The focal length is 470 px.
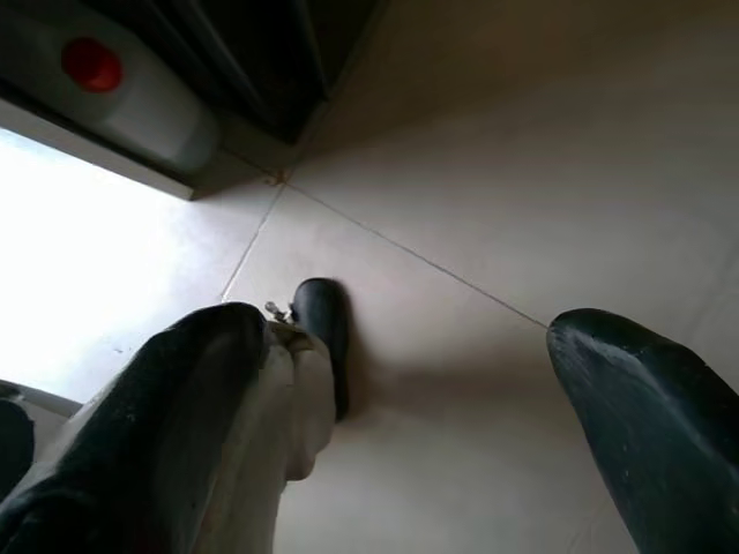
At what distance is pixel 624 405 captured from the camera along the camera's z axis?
7.4 cm

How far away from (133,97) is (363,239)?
0.316 m

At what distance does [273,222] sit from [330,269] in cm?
10.4

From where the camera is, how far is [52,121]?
0.388 meters

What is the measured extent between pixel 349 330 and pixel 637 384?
0.577m

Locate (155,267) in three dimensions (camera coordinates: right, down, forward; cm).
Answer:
(-30.2, -1.2, 65.2)

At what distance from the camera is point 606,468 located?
3.24 inches

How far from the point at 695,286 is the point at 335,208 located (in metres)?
0.495

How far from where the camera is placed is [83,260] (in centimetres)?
65.7

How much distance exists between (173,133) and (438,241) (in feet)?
1.158

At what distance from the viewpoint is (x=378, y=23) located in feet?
2.144

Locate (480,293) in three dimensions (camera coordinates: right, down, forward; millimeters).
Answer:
(149, 25, 631)

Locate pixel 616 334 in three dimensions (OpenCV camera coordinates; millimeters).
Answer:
(42, 10, 80)

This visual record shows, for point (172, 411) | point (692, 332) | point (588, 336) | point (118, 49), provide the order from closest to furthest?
point (172, 411)
point (588, 336)
point (118, 49)
point (692, 332)

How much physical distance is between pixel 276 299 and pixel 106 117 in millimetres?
303

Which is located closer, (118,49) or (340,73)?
(118,49)

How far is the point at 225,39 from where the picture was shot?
374mm

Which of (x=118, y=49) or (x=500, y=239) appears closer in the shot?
(x=118, y=49)

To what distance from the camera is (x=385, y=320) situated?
63.7 centimetres

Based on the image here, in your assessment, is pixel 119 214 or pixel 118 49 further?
pixel 119 214

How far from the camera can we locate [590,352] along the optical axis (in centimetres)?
8.3

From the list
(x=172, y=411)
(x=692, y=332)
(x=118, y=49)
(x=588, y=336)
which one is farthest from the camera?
(x=692, y=332)

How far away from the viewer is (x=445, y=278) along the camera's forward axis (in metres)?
0.633
